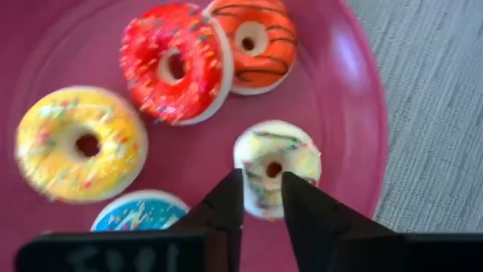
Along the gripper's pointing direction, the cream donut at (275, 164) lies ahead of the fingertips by 1.3 centimeters.
